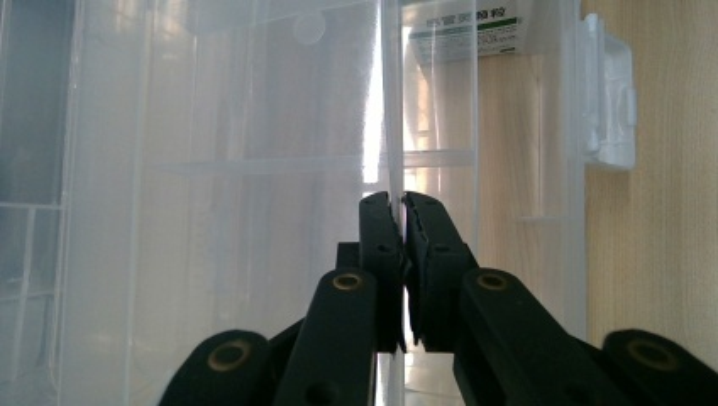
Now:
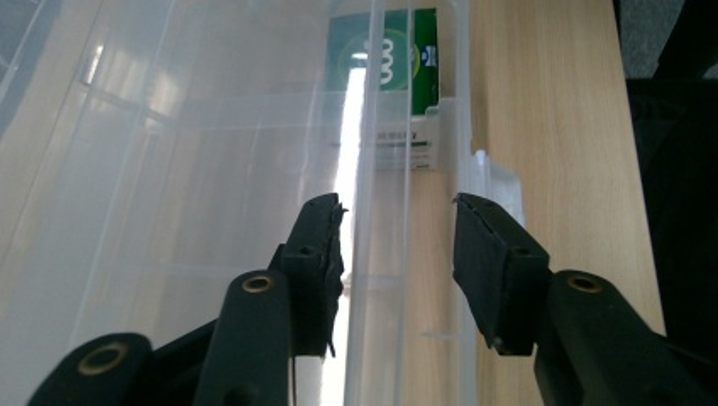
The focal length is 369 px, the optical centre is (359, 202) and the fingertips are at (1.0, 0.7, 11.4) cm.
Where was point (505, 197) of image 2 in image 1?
[611, 72]
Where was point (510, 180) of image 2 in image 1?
[618, 51]
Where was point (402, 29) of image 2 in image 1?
out of view
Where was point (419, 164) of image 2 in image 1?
[503, 48]
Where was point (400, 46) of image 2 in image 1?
out of view
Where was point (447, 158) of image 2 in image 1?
[543, 33]
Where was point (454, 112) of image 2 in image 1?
out of view
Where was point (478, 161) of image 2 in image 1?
[589, 26]
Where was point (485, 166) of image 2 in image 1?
[597, 32]
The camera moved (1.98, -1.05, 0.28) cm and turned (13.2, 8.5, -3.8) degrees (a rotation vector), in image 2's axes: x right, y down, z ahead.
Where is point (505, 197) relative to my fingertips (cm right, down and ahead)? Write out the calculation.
Match in image 1: (611, 72)
Lens distortion: small, but the point shifts too little to triangulate reliably
Depth by eye ≈ 21.4 cm
Right of the camera = (x - centre x) · depth / focal length = (505 - 359) · 21.4 / 369 = 8.5 cm
Down from the camera = (y - centre y) · depth / focal length = (197 - 202) · 21.4 / 369 = -0.3 cm
From the fingertips = (right, down, depth) - fingertips = (8.5, -0.3, 21.4) - (1.0, 0.7, 11.4) = (7.5, -1.0, 10.0) cm
Is that point where the fingertips would close? no
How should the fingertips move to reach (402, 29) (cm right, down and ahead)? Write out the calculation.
Match in image 1: out of view, so can't triangulate
Depth by eye ≈ 23.9 cm
Right of the camera = (x - centre x) · depth / focal length = (402 - 359) · 23.9 / 369 = 2.8 cm
Down from the camera = (y - centre y) · depth / focal length = (29 - 202) · 23.9 / 369 = -11.2 cm
From the fingertips = (right, down, depth) - fingertips = (2.8, -11.2, 23.9) - (1.0, 0.7, 11.4) = (1.8, -11.9, 12.5) cm
Is that point where the fingertips would close? no
